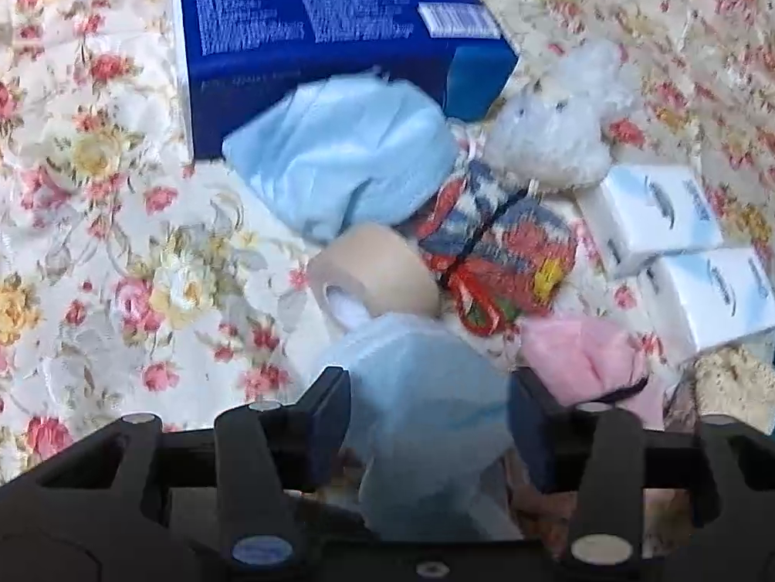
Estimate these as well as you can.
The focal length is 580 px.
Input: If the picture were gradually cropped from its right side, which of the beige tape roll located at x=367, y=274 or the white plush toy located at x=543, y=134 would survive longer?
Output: the beige tape roll
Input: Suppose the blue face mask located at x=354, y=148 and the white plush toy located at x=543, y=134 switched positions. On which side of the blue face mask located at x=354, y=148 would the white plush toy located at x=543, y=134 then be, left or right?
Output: left
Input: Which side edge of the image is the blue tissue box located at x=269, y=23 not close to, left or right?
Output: right
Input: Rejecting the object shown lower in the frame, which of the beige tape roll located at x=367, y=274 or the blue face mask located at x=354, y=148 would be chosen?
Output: the blue face mask
